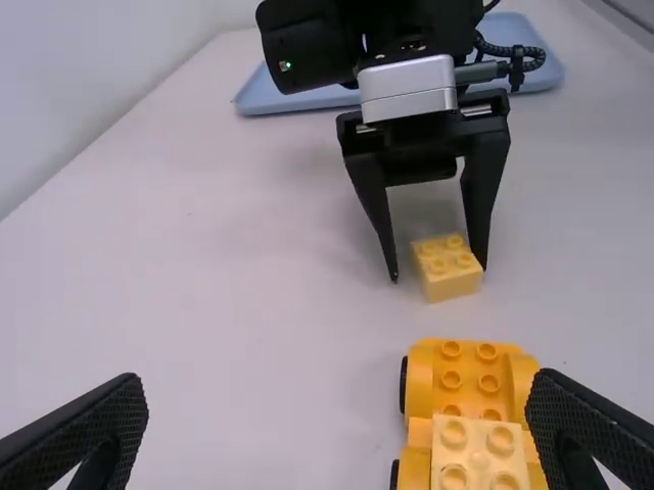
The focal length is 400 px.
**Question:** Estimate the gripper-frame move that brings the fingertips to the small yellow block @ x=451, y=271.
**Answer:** Right: 0.066 m, down: 0.040 m, forward: 0.131 m.

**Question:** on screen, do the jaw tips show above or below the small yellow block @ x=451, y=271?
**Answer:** Below.

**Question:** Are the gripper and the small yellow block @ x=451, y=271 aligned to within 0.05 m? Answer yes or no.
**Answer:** No.

